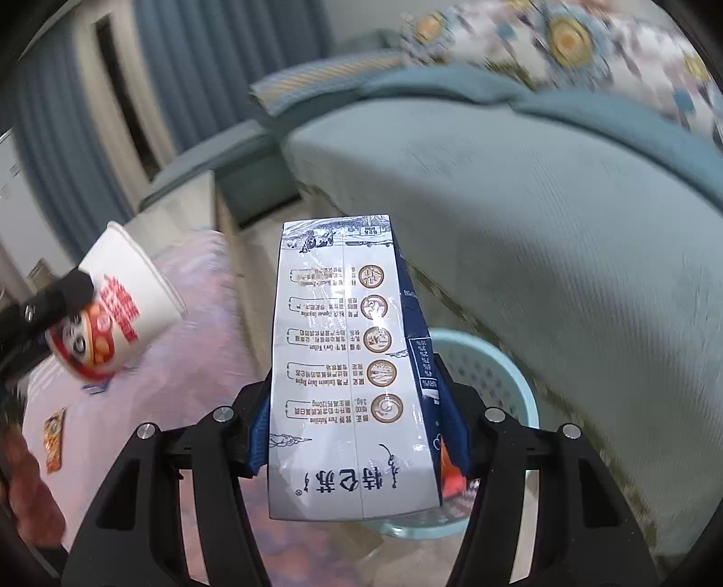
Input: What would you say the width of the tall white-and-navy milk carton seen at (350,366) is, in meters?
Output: 0.059 meters.
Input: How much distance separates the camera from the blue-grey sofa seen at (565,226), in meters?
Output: 0.235 meters.
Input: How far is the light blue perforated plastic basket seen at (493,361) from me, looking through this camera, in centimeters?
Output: 33.2 centimeters.
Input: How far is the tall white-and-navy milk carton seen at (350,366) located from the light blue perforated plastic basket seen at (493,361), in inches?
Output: 12.0 inches.
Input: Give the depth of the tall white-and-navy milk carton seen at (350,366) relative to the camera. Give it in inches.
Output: 3.7 inches.
